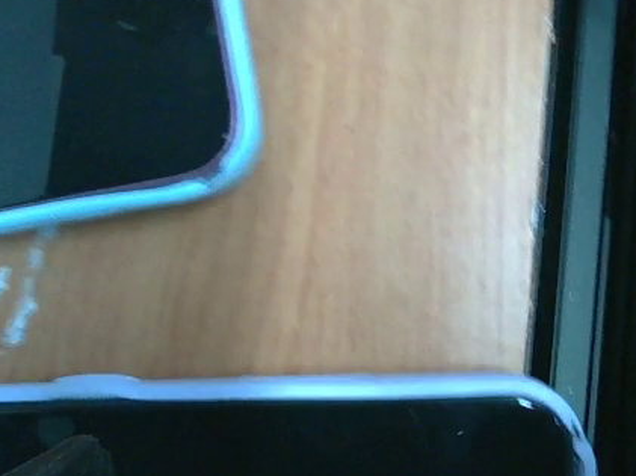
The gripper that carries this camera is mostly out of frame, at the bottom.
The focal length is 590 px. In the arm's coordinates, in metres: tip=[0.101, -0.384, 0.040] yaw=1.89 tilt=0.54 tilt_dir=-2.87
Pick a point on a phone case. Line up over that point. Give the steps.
Phone case: at (225, 171)
Going straight down, the gripper lands at: (375, 445)
Offset right in the picture ≈ -0.030 m
Offset up in the picture ≈ 0.054 m
Picture right, in the arm's axes = (cos(yaw), sin(yaw)) = (cos(1.89), sin(1.89)) = (-0.314, 0.949)
Picture up, in the arm's axes = (-sin(yaw), cos(yaw)) = (-0.949, -0.314)
Move = offset right × picture right + offset up × picture up = -0.030 × (-0.314, 0.949) + 0.054 × (-0.949, -0.314) = (-0.042, -0.045) m
Target = tip + move = (0.101, -0.384) + (-0.042, -0.045) = (0.059, -0.429) m
Distance to move = √((-0.042)² + (-0.045)²) = 0.062 m
Lined up before moving (within 0.02 m)? 0.062 ≥ 0.02, so no
